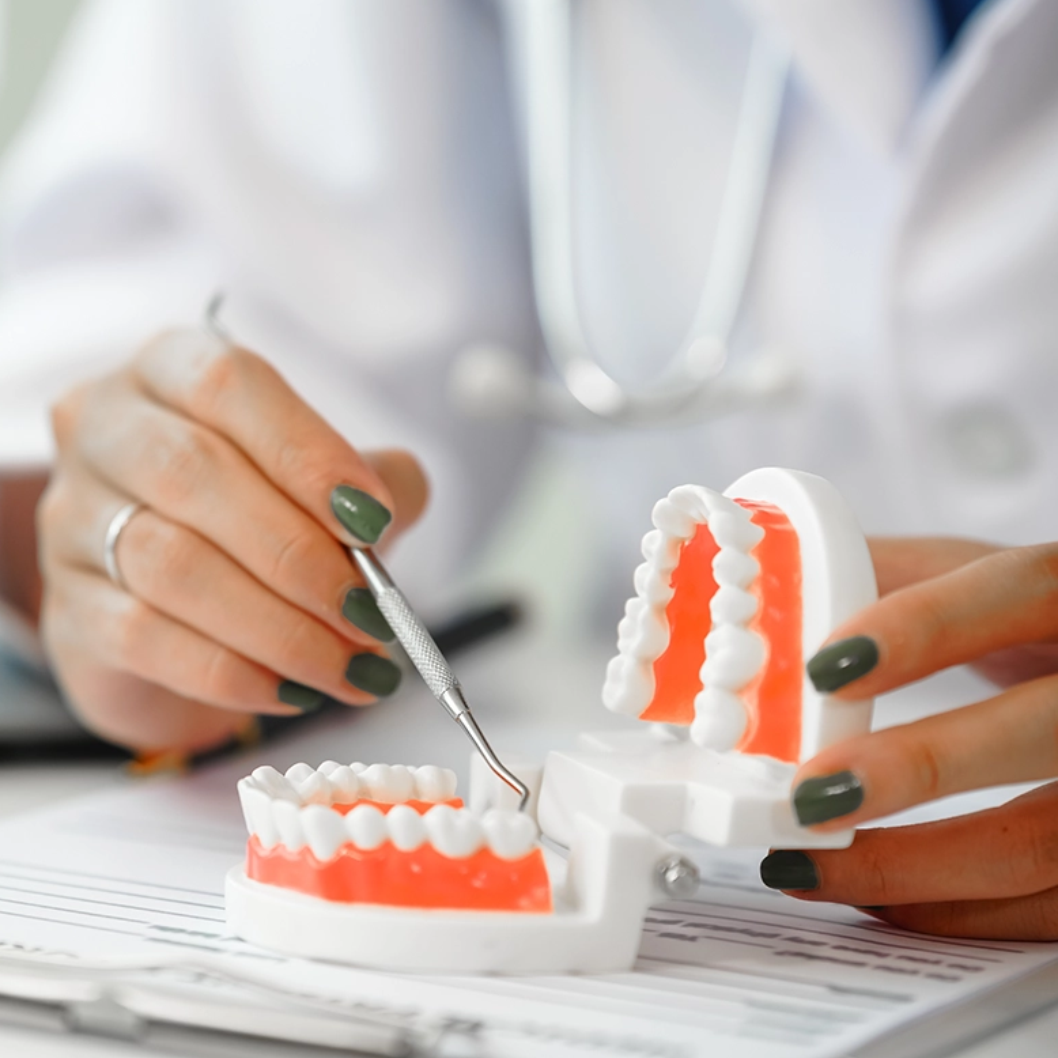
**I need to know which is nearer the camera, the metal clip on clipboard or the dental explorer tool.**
the metal clip on clipboard

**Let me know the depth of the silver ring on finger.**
59.6cm

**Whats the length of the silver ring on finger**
2.1cm

